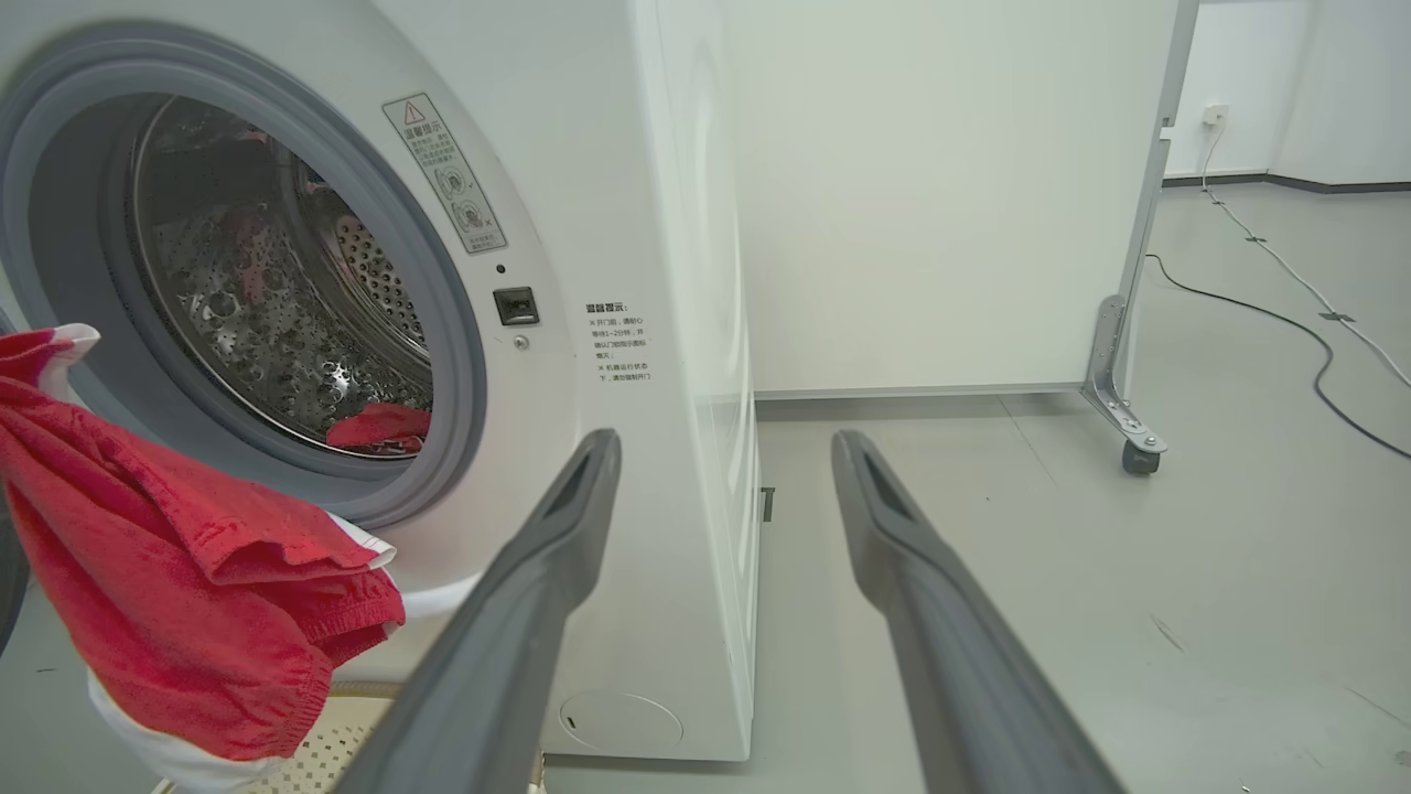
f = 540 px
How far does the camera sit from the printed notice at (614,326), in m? about 0.270 m
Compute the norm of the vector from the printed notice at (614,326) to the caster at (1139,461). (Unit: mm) about 835 mm
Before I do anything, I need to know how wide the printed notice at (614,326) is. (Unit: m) about 0.029 m
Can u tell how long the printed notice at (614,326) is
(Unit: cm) about 4.2 cm
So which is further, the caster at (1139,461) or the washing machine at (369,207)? the caster
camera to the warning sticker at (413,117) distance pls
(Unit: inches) about 9.7 in
